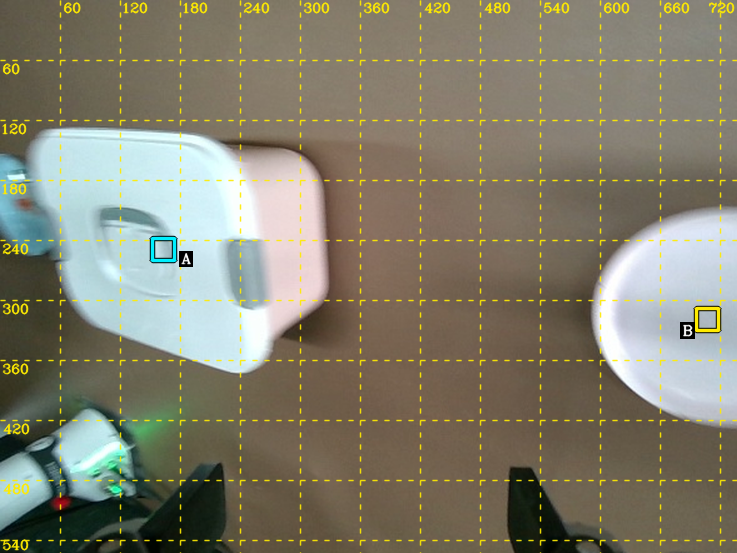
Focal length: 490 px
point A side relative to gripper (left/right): left
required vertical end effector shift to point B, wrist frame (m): 0.017 up
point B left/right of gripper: right
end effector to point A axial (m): 0.334
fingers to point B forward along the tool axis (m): 0.241
